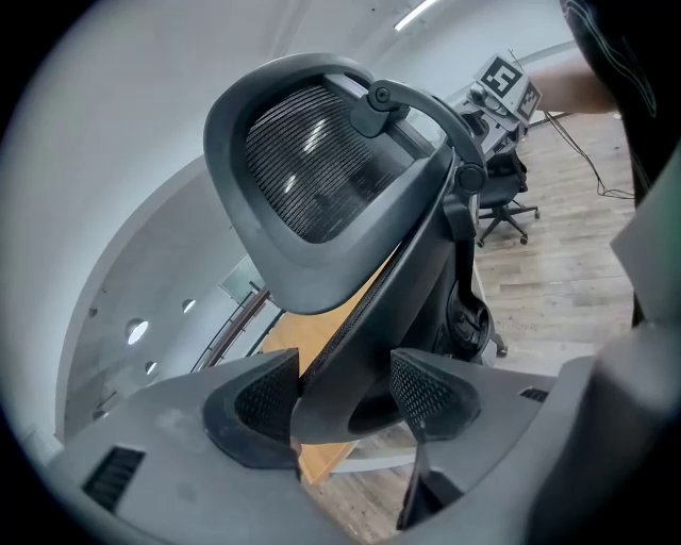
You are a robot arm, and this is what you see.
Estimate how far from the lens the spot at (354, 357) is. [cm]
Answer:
Approximately 11.4cm
